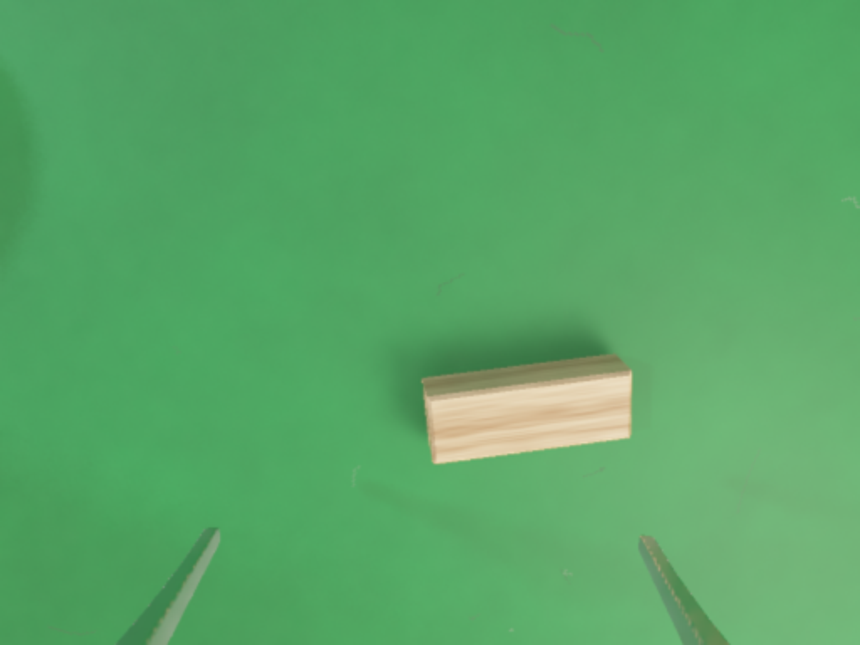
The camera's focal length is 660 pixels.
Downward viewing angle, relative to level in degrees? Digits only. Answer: 69
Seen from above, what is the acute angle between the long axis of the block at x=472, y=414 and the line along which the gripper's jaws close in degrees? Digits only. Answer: 6
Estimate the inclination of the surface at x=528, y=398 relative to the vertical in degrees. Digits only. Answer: 90
